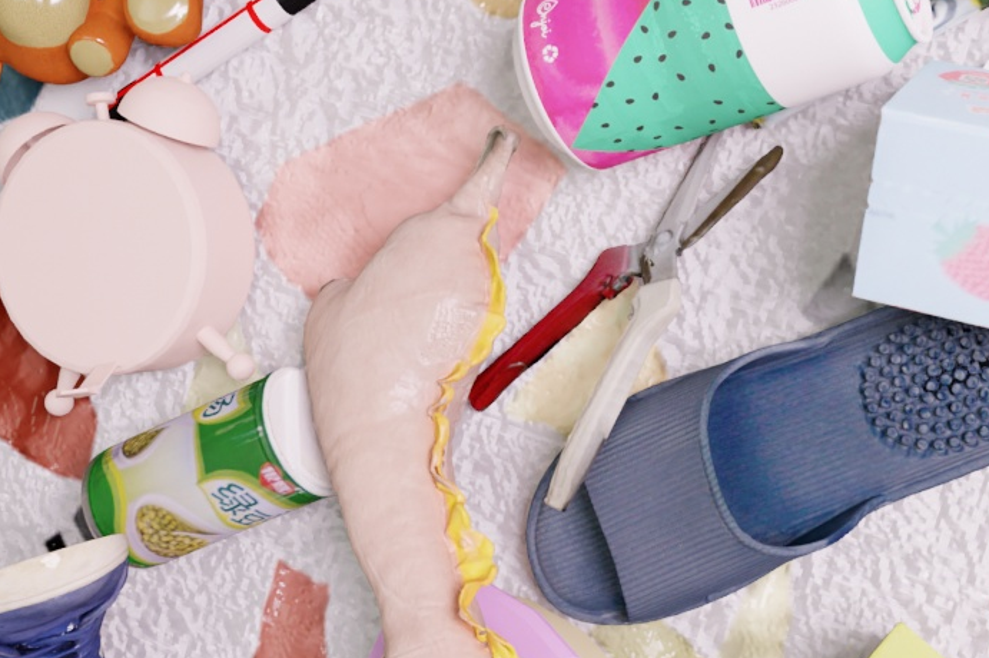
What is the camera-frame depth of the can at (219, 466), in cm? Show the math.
Edges: (75, 519), (312, 418)
Real size across the line of sight ≈ 12.9 cm
Size in pixels = √((312 - 75)² + (519 - 418)²) = 258 px
Focal length ≈ 1310 px
Distance = focal length × real size / size in pixels = 1310 × 12.9 / 258 = 65.5 cm
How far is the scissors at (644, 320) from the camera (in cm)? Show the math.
Edges: (778, 145), (555, 509)
Real size across the line of sight ≈ 19.5 cm
Size in pixels = √((778 - 555)² + (509 - 145)²) = 427 px
Distance = focal length × real size / size in pixels = 1310 × 19.5 / 427 = 59.8 cm
